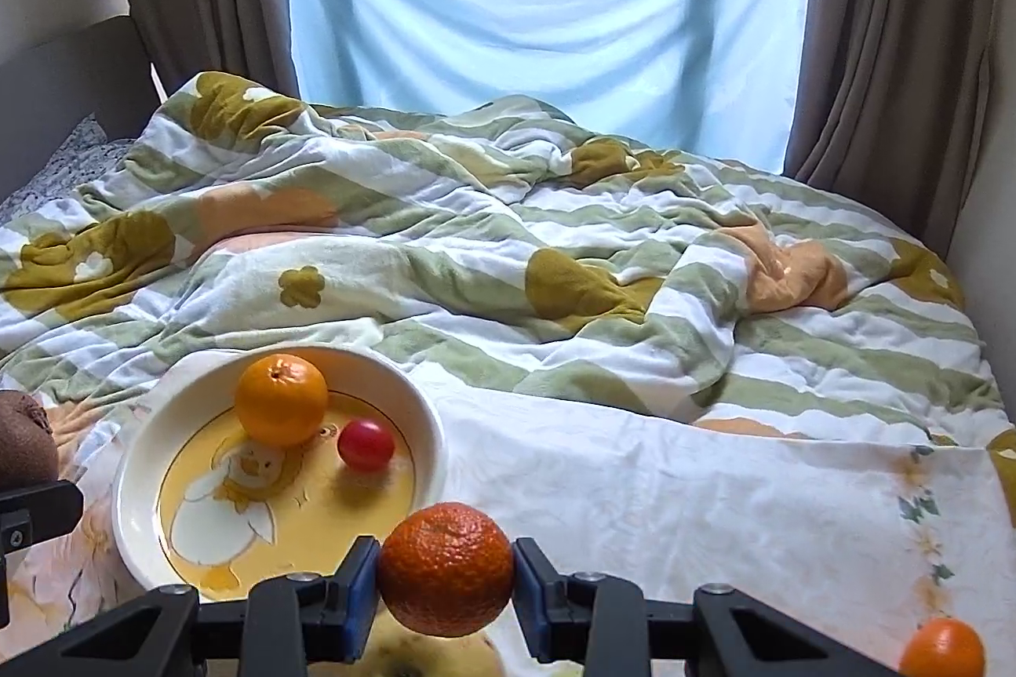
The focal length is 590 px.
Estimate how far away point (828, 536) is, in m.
0.287
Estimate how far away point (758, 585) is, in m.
0.274
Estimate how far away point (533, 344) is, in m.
0.690
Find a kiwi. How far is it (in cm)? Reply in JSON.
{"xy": [0, 445], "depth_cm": 15.2}
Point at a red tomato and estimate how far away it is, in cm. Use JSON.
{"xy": [365, 445], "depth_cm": 32.3}
